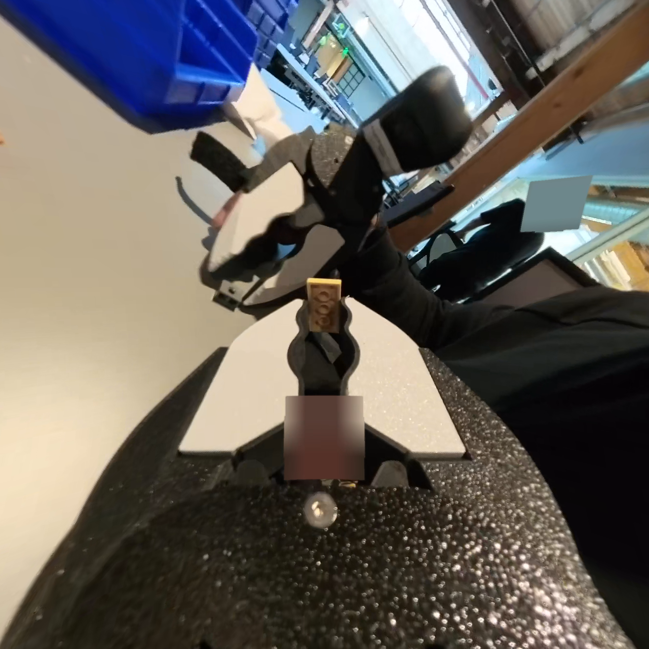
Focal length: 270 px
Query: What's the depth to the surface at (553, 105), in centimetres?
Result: 117.6 cm.
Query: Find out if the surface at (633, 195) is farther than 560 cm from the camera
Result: No.
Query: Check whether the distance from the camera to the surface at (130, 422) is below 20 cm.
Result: Yes.
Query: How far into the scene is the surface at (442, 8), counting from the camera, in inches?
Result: 175.5 in.
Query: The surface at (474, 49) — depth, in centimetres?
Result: 450.5 cm.
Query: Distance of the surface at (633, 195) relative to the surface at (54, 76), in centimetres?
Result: 541.3 cm.
